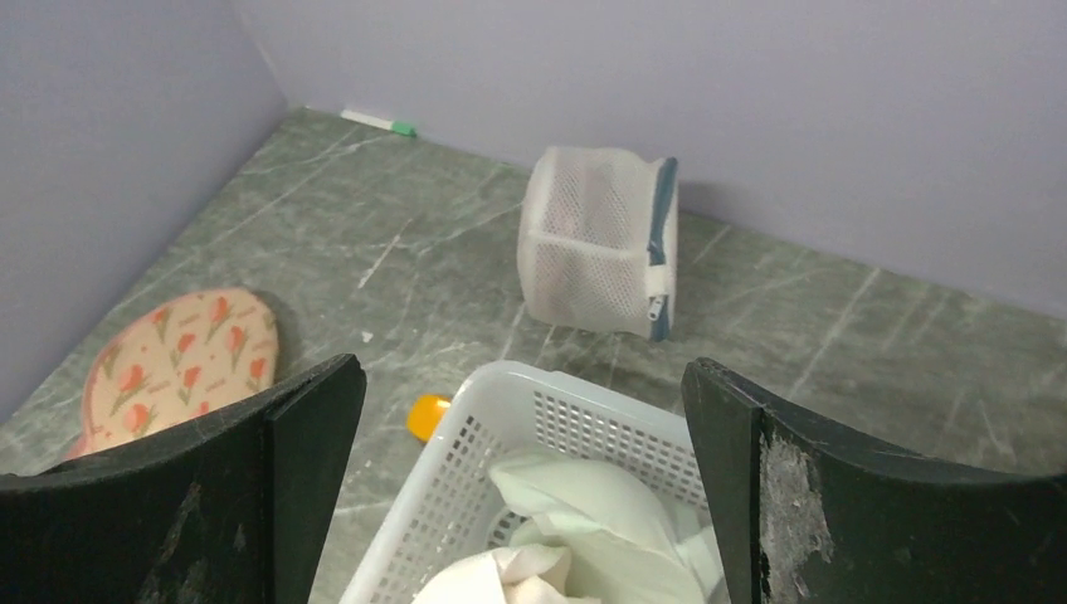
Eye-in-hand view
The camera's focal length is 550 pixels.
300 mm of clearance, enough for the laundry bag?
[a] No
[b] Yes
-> b
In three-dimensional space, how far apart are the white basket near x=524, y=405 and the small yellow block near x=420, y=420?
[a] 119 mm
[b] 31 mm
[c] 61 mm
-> a
